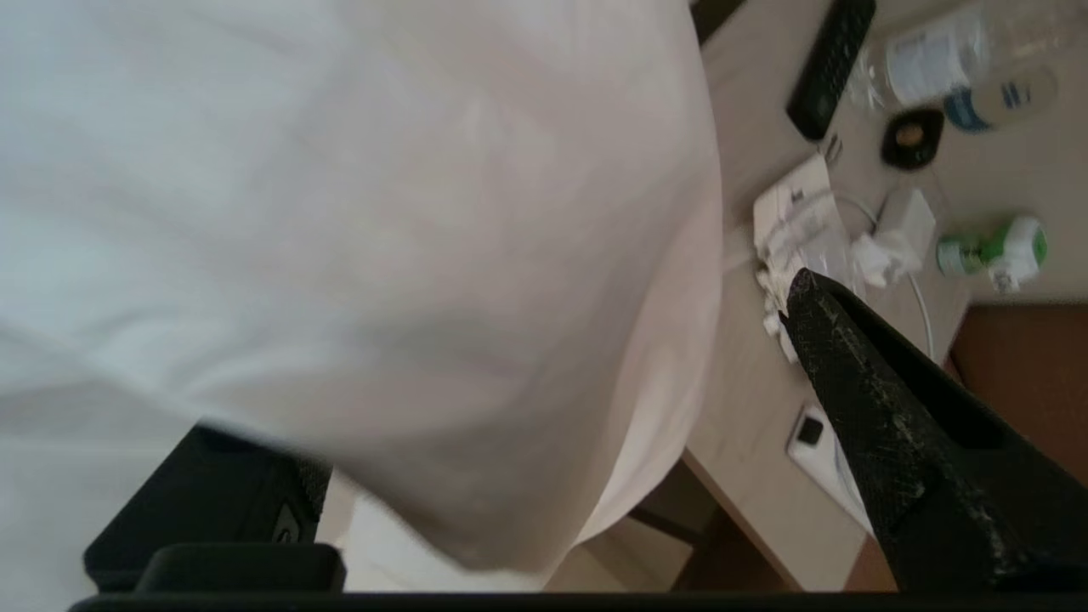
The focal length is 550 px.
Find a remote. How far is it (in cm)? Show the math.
Position in the image: (829, 68)
Edges: (808, 56), (850, 73)
Span in pixels = sqrt((850 - 808)^2 + (73 - 56)^2) = 45 px
Physical span ≈ 4.4 cm
Depth = focal length * physical span / span in pixels = 550 * 4.4 / 45 = 53.8 cm
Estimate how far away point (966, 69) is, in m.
0.48
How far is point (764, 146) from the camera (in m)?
0.48
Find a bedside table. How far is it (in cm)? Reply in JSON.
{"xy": [765, 407], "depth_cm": 47.2}
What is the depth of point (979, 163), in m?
0.61
